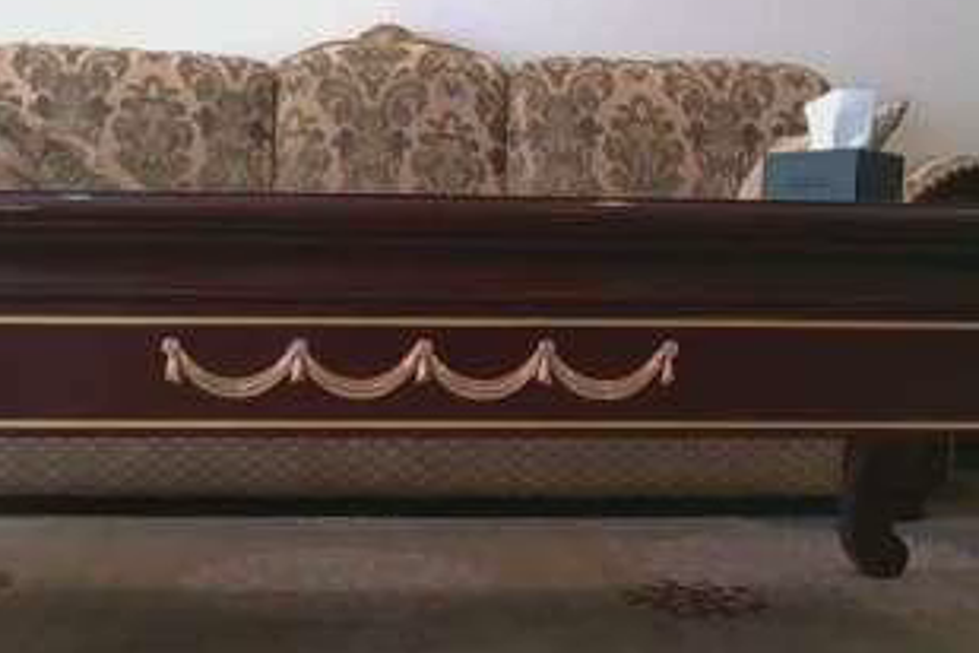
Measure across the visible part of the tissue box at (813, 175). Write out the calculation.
Real size ~ 15.2 cm
Edge pixels: (765, 175), (901, 175)
Apparent size = 901 - 765 = 136 px
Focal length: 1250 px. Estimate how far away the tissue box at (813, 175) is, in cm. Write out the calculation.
Depth = focal length * real size / apparent size = 1250 * 15.2 / 136 = 139.7 cm
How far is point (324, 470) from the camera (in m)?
2.254
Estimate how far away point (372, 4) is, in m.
3.044
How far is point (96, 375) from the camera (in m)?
1.080
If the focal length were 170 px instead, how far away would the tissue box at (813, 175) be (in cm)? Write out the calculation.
Depth = focal length * real size / apparent size = 170 * 15.2 / 136 = 19.0 cm
